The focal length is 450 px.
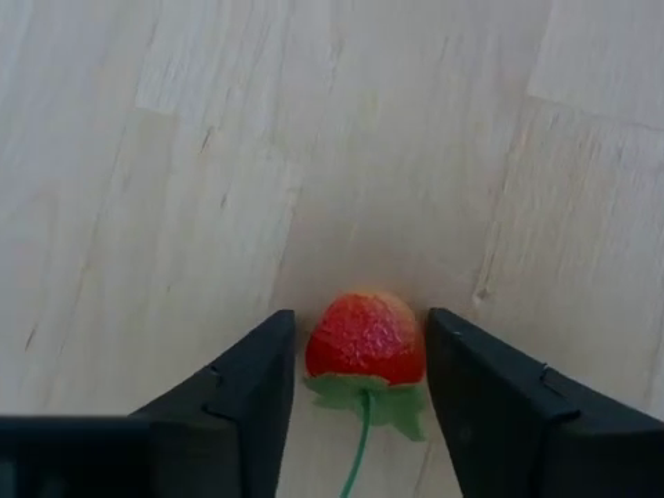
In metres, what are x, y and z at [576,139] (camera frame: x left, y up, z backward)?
(-0.055, 0.025, -0.103)

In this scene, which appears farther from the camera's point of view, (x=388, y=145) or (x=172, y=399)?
(x=388, y=145)

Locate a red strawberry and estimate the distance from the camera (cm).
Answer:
(367,339), 8.9 cm

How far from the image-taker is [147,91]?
98 millimetres

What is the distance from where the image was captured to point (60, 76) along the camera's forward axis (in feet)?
0.319

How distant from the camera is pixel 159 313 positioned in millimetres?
98

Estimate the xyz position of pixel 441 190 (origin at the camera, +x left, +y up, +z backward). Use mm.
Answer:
(-24, 13, -100)

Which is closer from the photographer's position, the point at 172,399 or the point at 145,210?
the point at 172,399

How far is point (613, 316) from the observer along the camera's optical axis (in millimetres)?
103

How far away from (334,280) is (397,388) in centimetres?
2.6

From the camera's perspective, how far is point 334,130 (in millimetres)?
100

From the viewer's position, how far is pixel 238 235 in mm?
99

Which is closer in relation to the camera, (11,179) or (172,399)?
(172,399)

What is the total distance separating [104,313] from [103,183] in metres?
0.029

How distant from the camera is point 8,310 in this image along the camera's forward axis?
9.6 cm

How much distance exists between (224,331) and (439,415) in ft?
0.157

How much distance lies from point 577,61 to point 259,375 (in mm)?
97

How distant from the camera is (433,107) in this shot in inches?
3.96
